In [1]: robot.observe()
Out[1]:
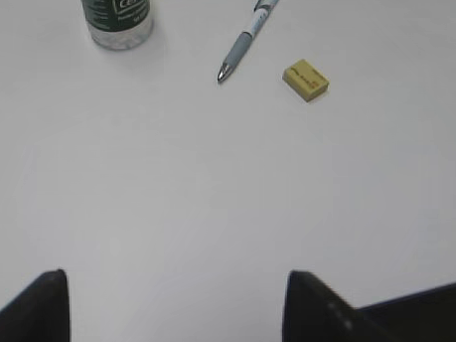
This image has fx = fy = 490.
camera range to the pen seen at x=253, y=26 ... 0.434 meters
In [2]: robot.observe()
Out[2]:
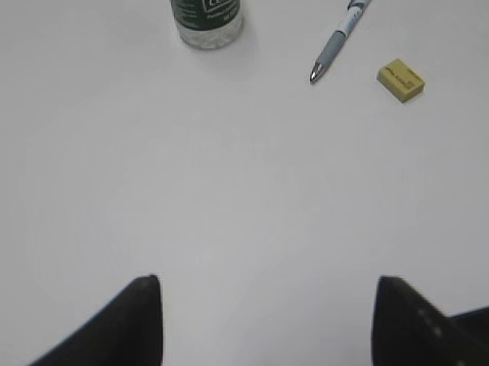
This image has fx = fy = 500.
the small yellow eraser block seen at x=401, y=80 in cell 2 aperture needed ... 0.035 meters
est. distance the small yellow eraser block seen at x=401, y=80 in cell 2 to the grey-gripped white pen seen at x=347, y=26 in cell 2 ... 0.072 meters
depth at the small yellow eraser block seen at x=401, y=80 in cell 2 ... 0.400 meters
